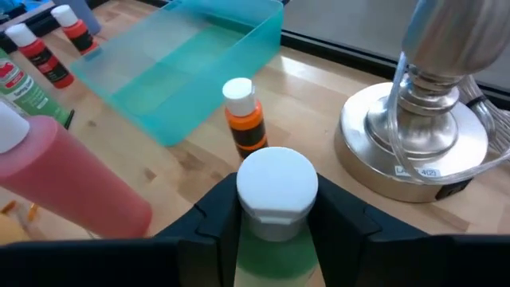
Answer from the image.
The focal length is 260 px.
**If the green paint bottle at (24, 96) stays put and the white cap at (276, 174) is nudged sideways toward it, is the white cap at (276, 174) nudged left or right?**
left

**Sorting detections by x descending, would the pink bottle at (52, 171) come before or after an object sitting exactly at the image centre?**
after

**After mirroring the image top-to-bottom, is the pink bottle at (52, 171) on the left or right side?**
left

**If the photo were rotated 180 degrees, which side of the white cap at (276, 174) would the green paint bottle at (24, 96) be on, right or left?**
right

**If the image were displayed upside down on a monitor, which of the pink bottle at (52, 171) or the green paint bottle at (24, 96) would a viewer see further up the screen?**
the pink bottle

